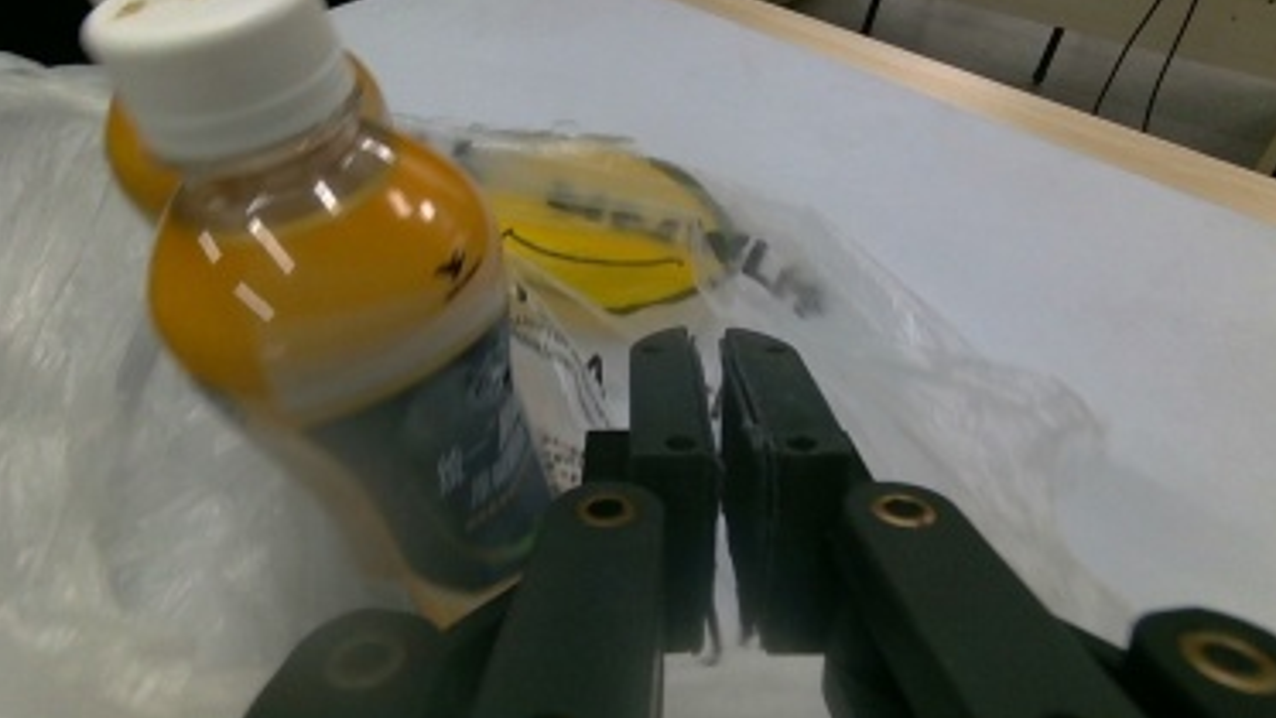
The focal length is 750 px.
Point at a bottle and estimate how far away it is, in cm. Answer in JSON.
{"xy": [326, 275], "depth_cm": 11.1}
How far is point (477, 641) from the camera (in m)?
0.06
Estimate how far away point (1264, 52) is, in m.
1.18
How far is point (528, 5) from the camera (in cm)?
49.1
